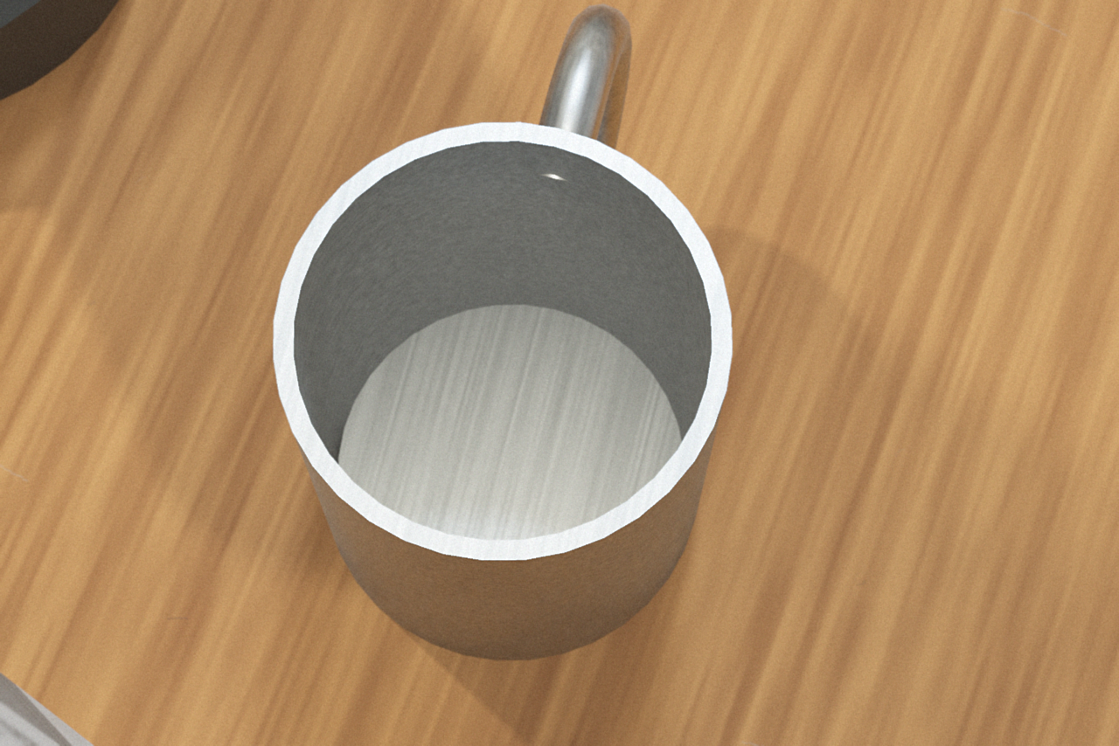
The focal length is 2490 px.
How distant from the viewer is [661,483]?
14.69 inches

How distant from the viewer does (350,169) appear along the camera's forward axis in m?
0.480

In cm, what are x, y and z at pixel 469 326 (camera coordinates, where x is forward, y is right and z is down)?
(46.7, -1.7, -0.9)

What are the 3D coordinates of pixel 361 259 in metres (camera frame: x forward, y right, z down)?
(0.410, -0.033, -0.019)

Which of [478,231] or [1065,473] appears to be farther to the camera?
[1065,473]

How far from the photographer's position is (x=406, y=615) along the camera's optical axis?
0.438 m

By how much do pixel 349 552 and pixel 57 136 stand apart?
11.3cm

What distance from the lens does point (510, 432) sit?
18.15 inches

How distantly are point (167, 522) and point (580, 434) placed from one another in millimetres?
78

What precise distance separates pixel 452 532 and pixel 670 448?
0.043m

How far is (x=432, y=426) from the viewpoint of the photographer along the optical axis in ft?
1.514

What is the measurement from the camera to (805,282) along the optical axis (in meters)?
0.474

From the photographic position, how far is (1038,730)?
1.476 feet

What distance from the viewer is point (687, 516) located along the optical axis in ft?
1.382

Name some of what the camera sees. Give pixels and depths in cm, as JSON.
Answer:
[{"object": "mug", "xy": [509, 369], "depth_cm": 46.5}]

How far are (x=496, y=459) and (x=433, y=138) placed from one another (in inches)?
3.49

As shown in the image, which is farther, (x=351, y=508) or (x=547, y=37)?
(x=547, y=37)

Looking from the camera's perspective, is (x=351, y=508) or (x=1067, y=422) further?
(x=1067, y=422)
